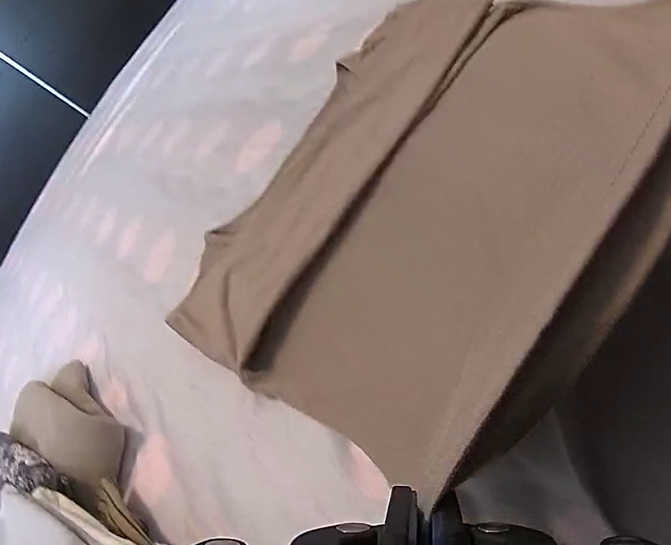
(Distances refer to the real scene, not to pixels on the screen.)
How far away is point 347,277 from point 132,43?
8.657ft

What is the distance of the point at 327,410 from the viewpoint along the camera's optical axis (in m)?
0.396

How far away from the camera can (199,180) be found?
29.98 inches

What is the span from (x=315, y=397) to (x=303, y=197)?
20.6cm

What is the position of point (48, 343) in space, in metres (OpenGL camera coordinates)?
(-0.478, -0.100, -0.919)

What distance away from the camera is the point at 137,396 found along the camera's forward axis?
0.595 m

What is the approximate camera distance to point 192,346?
55.8cm

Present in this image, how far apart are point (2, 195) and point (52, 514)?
101.42 inches

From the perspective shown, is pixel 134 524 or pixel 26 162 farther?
pixel 26 162

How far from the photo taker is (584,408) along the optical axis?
0.253m

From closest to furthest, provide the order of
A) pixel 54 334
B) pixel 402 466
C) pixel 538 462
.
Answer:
pixel 538 462 < pixel 402 466 < pixel 54 334

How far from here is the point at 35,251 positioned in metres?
1.313

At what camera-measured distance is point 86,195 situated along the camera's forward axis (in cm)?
117.5

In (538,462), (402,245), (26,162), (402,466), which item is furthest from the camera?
(26,162)

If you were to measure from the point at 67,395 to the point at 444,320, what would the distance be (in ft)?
1.598

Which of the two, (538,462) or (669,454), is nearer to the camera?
(669,454)

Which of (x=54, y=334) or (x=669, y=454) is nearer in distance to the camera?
(x=669, y=454)

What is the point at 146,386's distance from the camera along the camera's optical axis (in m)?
0.588

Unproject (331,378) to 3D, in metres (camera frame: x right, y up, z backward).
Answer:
(-0.003, -0.071, -0.407)

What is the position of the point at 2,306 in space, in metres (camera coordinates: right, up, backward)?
(-0.840, -0.054, -1.356)

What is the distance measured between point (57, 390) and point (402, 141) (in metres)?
0.494

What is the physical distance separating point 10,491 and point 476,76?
0.517 meters

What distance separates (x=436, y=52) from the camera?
1.739 ft
